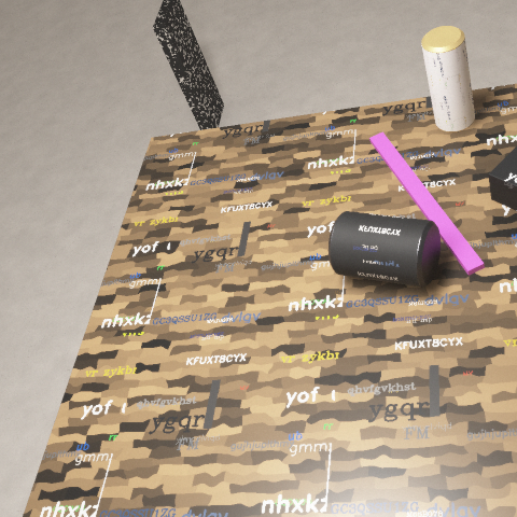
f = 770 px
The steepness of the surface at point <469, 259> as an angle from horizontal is 1°.
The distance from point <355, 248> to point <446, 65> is 0.270 metres.
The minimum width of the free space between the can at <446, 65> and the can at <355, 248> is 0.199 metres.
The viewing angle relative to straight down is 45°.
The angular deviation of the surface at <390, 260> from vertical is 33°.
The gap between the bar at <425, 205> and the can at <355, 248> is 0.015 metres.
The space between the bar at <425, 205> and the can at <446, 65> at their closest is 0.066 metres.
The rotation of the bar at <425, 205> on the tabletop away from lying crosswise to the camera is 72°.
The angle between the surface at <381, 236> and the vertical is 71°.
